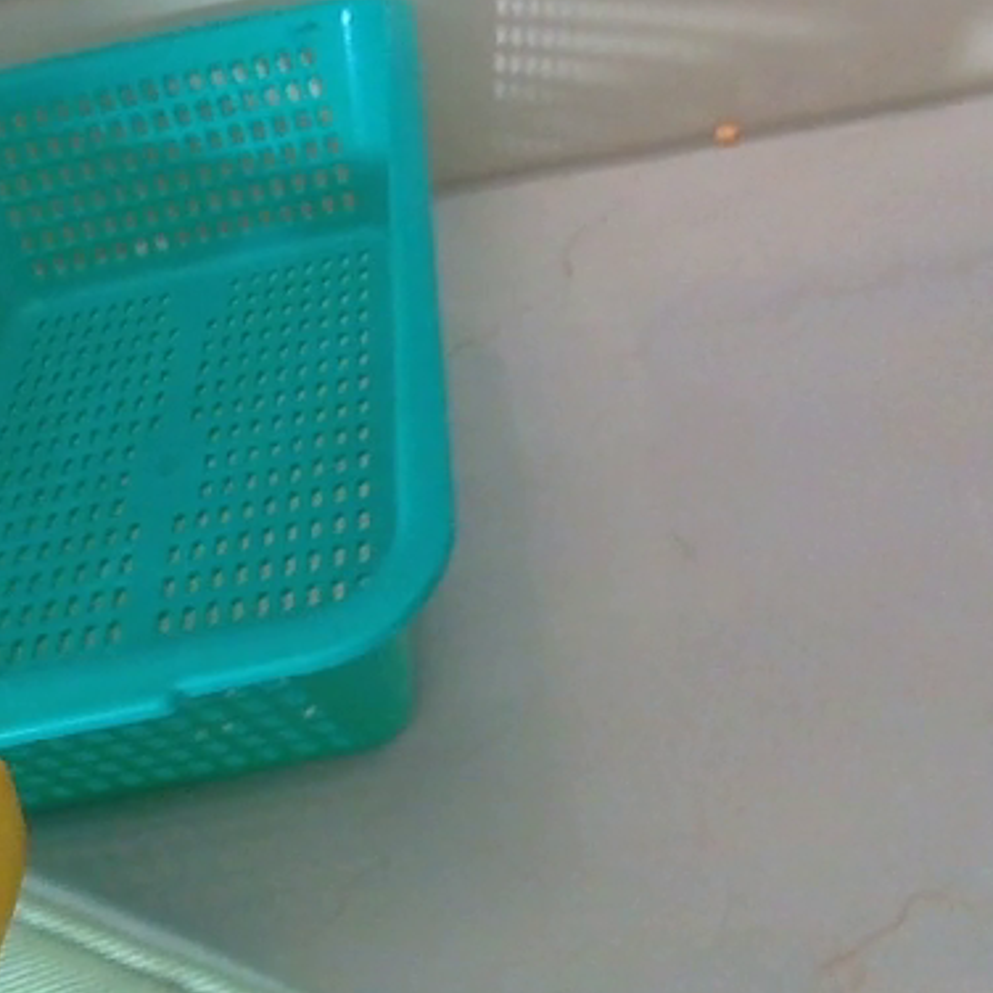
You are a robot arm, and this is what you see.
Q1. How far to the side of the end effector does the teal basket @ (67, 476) lie?
A) left by 18.9 cm
B) right by 18.9 cm
A1. A) left by 18.9 cm

Q2. After going 41 cm forward, am I still short of the teal basket @ (67, 476)?
A) Yes
B) No
A2. B) No

